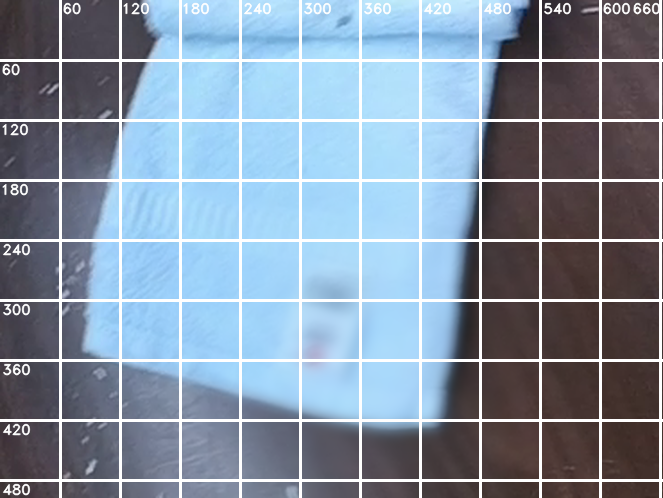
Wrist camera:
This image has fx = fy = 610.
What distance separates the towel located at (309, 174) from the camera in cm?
About 27.2 cm.
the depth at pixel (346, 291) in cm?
About 25.4 cm.
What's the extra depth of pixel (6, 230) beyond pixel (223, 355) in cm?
About 5.8 cm.
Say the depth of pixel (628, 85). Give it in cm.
About 26.0 cm.
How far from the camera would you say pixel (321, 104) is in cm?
About 28.1 cm.
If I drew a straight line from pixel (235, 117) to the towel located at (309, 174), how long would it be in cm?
About 5.1 cm.
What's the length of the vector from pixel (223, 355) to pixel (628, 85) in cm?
About 22.6 cm.
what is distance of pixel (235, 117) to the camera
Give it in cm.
About 28.9 cm.
